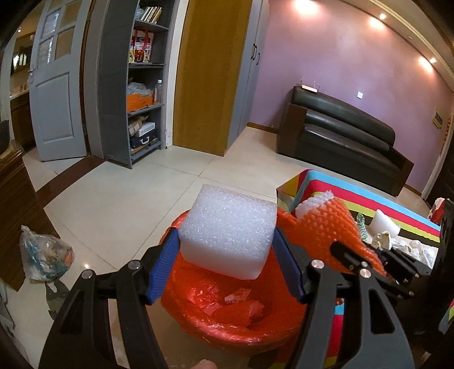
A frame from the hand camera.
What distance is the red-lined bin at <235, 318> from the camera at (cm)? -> 30.5 cm.
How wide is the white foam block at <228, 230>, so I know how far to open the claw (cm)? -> 6.1 cm.
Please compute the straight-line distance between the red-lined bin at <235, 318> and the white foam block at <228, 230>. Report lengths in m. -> 0.322 m.
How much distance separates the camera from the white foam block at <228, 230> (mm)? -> 114 mm.
